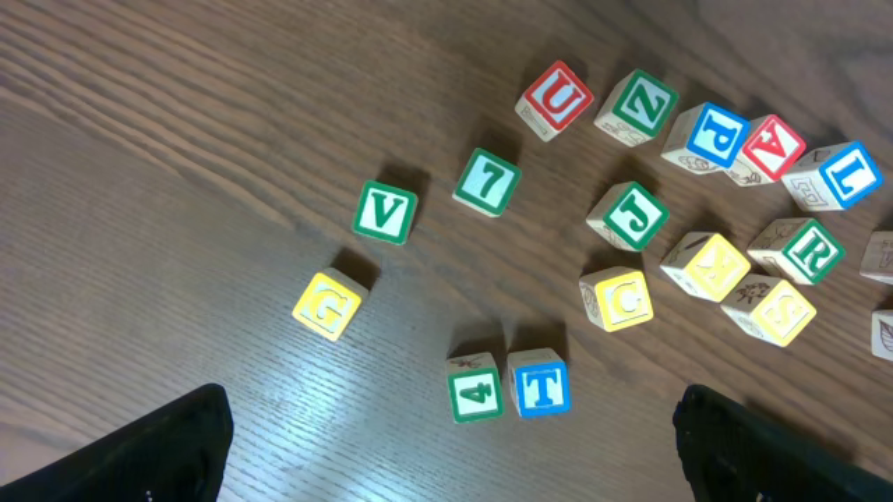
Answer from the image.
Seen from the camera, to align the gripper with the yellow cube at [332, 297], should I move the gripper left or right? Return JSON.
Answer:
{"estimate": "left"}
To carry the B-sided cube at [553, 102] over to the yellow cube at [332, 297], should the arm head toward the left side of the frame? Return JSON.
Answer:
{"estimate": "yes"}
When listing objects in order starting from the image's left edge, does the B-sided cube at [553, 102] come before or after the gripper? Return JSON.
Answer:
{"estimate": "after"}
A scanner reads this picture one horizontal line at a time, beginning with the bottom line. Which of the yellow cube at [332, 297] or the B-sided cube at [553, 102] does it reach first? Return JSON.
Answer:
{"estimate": "the yellow cube"}
